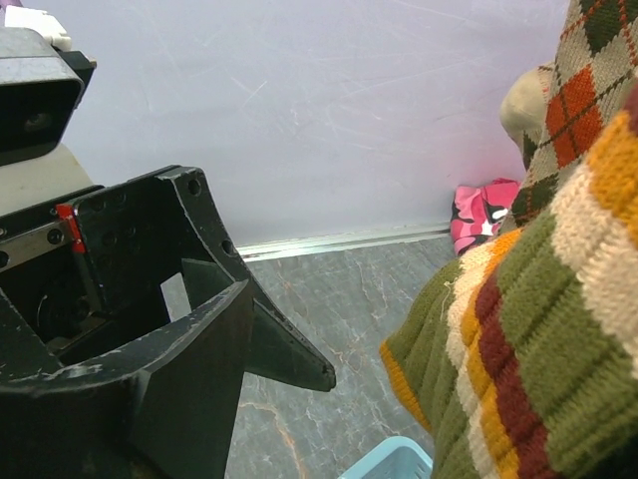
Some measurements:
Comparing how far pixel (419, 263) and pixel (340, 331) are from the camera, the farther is pixel (419, 263).
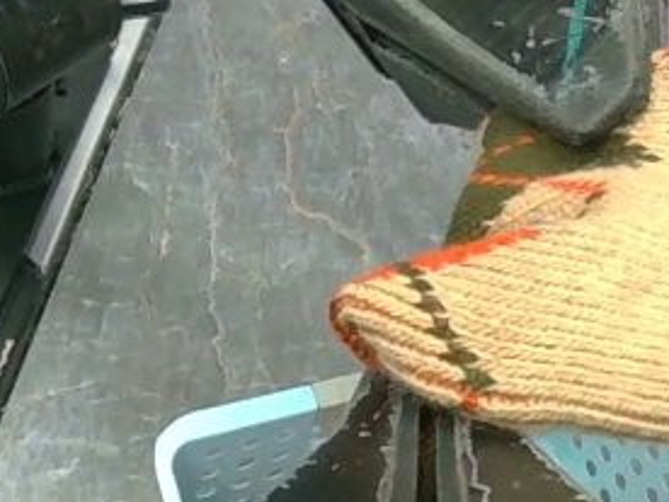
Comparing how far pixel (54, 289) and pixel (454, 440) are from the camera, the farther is pixel (54, 289).
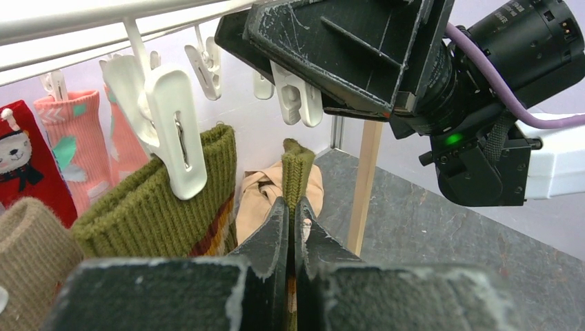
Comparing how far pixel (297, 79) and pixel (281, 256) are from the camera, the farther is pixel (297, 79).
